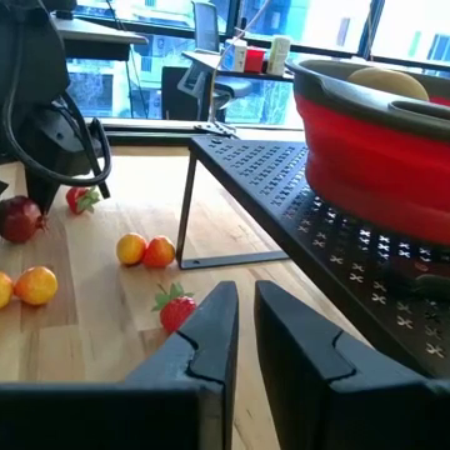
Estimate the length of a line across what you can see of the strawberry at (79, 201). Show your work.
Real size ≈ 3.9 cm
Edge pixels: (66, 201), (99, 201)
Apparent size = 99 − 66 = 33 px
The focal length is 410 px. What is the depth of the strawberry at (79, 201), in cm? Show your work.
Depth = focal length × real size / apparent size = 410 × 3.9 / 33 = 48.5 cm
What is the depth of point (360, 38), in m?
3.538
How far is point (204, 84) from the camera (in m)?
2.876
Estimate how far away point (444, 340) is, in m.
0.159
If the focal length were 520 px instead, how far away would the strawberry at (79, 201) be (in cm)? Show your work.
Depth = focal length × real size / apparent size = 520 × 3.9 / 33 = 61.5 cm
